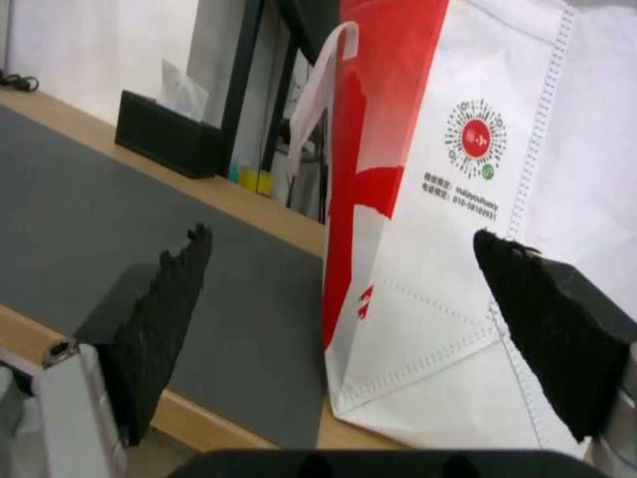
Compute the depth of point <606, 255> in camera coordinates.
Maybe 24.0 centimeters.
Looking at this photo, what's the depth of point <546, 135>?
It's roughly 23.2 centimeters from the lens.
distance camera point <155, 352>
Roughly 8.7 centimeters from the viewpoint.
